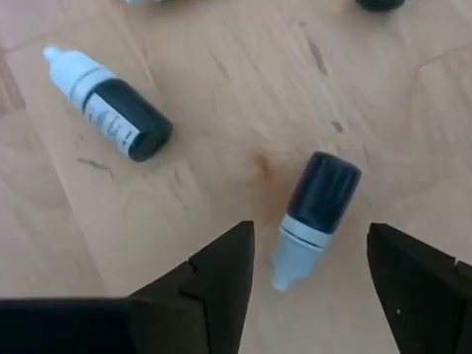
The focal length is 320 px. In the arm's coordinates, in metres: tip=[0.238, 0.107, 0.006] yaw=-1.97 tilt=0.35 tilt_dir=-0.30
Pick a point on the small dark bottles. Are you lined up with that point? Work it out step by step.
Small dark bottles: pixel (318, 210)
Going straight down, the gripper lands at: (309, 232)
Gap right in the image ≈ 0.002 m
Gap up in the image ≈ 0.007 m
Image right, in the arm's axes = (cos(yaw), sin(yaw)) = (cos(-1.97), sin(-1.97)) = (-0.389, -0.921)
Image up, in the arm's axes = (-sin(yaw), cos(yaw)) = (0.921, -0.389)
Move = gap right × image right + gap up × image up = 0.002 × (-0.389, -0.921) + 0.007 × (0.921, -0.389) = (0.006, -0.005) m
Target = tip + move = (0.238, 0.107) + (0.006, -0.005) = (0.244, 0.102) m
Length of the move = √(0.006² + (-0.005)²) = 0.008 m
Lined up (within 0.02 m)? 0.008 < 0.02, so yes
